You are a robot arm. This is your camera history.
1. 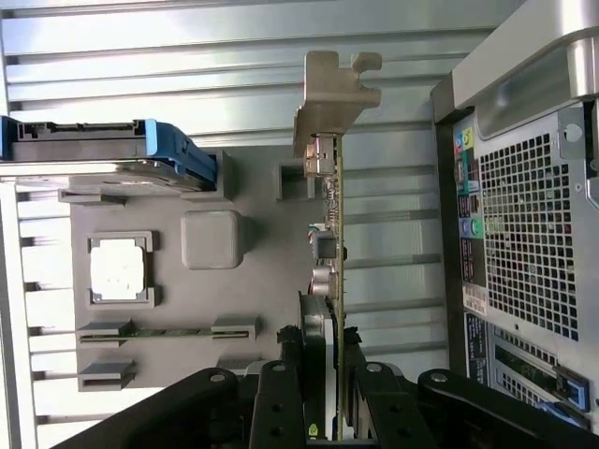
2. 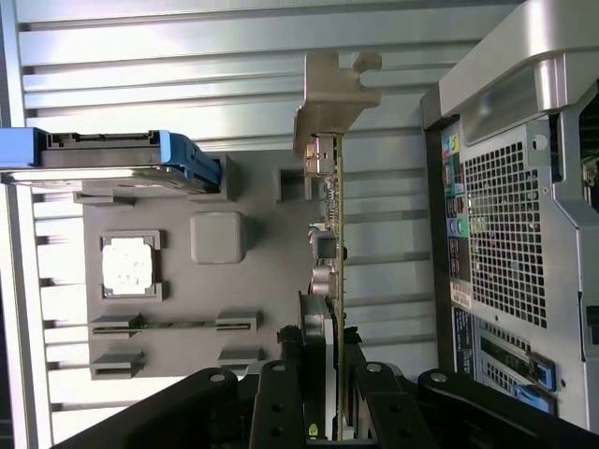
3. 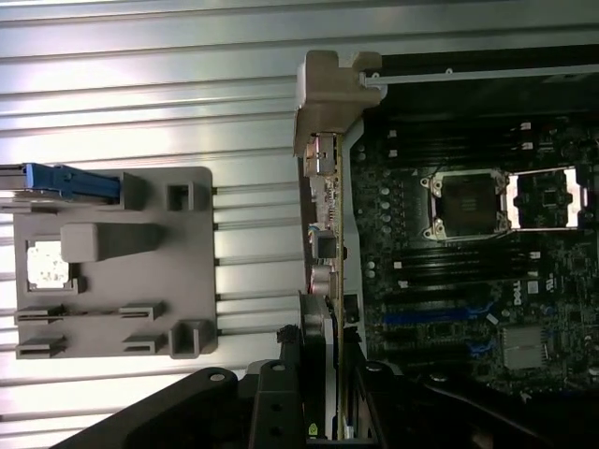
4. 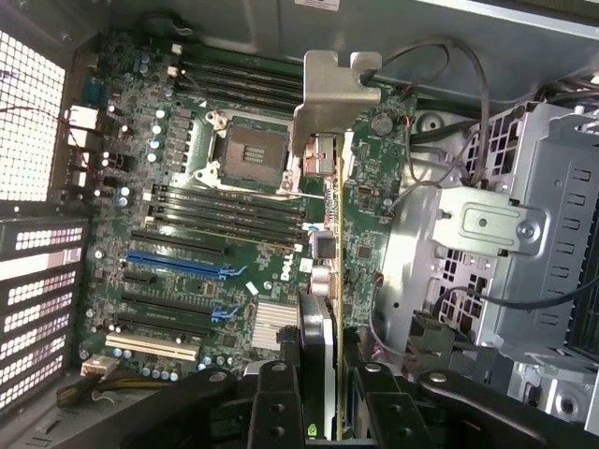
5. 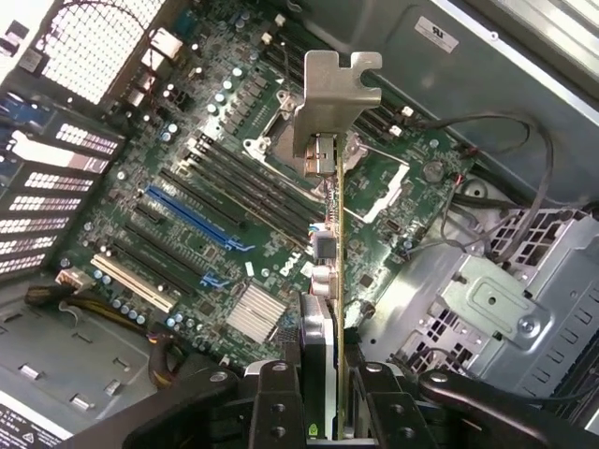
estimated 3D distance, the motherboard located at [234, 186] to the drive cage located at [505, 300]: 25.0 cm
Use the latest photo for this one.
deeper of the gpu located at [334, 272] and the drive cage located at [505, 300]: the drive cage
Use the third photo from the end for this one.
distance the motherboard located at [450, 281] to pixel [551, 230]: 12.6 cm
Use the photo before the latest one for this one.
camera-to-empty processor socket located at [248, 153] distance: 34.9 cm
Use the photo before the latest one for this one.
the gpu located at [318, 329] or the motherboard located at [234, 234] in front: the gpu
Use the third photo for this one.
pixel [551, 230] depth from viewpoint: 40.0 cm
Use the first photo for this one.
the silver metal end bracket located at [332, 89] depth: 11.9 cm
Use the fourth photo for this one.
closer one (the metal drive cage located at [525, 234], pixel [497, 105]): the metal drive cage located at [525, 234]
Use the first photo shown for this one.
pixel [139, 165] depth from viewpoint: 17.5 cm
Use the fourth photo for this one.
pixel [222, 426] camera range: 9.5 cm
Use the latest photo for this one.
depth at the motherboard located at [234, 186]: 34.8 cm
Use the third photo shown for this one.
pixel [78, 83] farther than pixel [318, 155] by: 26.5 cm
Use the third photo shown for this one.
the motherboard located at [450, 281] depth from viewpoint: 39.8 cm
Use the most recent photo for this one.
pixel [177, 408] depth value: 8.5 cm
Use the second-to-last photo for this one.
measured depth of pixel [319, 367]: 13.0 cm
